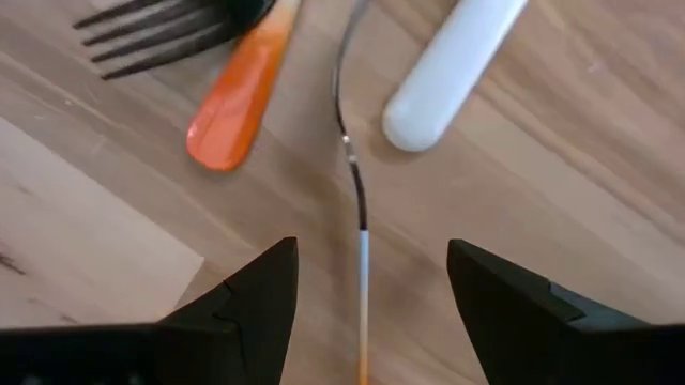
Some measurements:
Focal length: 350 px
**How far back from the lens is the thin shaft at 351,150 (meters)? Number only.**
0.114

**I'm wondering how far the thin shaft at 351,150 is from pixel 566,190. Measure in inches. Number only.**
2.7

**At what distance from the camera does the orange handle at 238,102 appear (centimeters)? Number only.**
11.2

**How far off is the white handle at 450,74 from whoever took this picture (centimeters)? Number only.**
10.3

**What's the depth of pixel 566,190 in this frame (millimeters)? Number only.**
109

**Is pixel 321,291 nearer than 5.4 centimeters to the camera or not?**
No.

